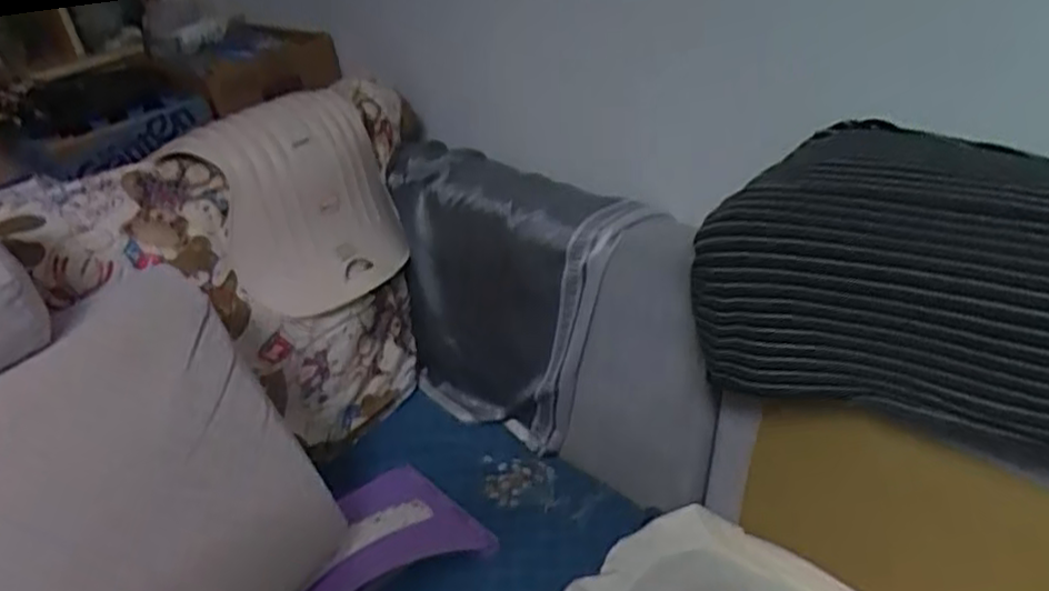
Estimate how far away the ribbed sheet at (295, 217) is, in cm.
119.6
